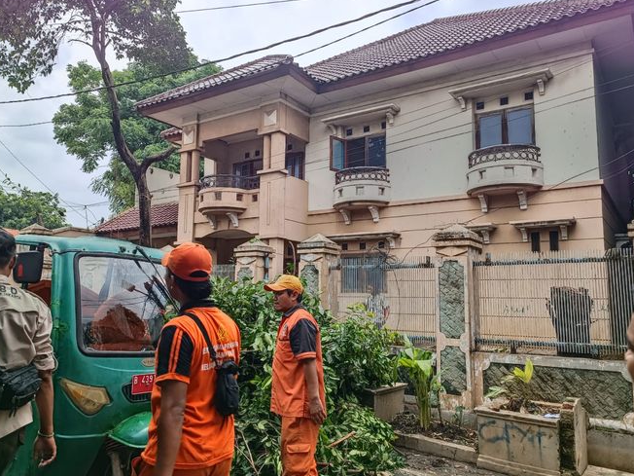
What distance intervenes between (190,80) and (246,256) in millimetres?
17035

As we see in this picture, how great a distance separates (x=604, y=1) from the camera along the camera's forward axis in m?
10.5

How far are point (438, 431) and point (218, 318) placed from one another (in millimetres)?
5012

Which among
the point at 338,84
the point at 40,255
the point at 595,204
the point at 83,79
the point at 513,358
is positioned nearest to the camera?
the point at 40,255

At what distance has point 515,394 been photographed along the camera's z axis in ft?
19.4

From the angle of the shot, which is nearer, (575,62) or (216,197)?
(575,62)

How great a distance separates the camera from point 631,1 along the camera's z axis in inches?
380

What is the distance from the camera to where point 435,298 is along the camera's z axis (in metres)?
7.16

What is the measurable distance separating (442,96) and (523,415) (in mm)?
9540

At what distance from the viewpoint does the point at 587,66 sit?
10.7 metres

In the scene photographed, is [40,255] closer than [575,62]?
Yes

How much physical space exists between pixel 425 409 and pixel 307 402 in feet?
11.4

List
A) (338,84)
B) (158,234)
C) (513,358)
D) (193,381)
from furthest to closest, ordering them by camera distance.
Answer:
(158,234), (338,84), (513,358), (193,381)

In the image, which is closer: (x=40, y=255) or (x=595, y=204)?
(x=40, y=255)

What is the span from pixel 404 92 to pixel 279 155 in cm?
406

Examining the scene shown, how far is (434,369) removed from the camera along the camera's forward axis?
687 cm

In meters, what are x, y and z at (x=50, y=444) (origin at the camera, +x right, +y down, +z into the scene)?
(-1.48, 1.14, 2.54)

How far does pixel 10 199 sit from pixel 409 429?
3120 cm

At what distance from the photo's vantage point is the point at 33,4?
40.6 feet

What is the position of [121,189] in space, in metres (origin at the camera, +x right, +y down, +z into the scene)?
(-9.68, -2.40, 22.67)

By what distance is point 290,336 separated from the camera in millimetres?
3514

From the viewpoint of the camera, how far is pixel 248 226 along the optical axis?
14729mm

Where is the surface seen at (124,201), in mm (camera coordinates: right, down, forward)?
(-10062, -1885, 24050)
